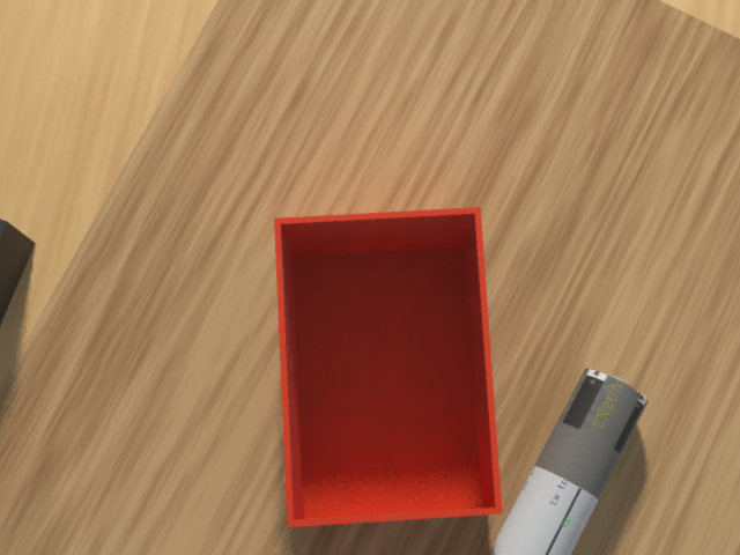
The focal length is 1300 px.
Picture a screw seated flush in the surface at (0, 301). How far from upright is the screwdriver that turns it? 90°
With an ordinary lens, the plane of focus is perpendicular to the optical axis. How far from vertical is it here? 80°
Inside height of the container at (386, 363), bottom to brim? 40 millimetres
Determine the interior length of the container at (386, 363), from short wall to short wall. 69 millimetres
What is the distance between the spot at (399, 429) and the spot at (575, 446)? 47 millimetres
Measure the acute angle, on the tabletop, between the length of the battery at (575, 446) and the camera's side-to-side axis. 61°
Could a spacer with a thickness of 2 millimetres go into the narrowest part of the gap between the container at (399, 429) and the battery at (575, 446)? yep
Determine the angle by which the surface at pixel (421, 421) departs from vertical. 90°
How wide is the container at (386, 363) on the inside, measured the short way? 46 millimetres
